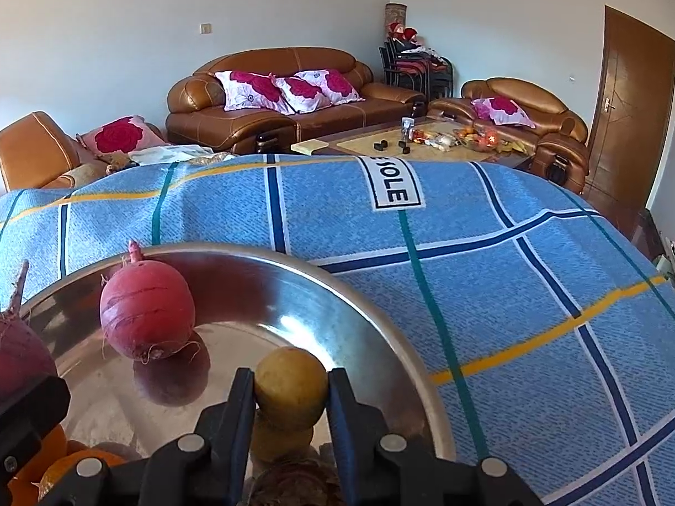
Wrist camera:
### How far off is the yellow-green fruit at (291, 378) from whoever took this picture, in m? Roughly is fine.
0.11

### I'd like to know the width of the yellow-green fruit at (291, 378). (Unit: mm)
24

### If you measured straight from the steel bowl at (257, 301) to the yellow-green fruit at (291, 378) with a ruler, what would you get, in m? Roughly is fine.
0.08

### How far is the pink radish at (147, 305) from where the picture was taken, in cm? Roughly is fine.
15

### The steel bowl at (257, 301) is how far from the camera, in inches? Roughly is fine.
7

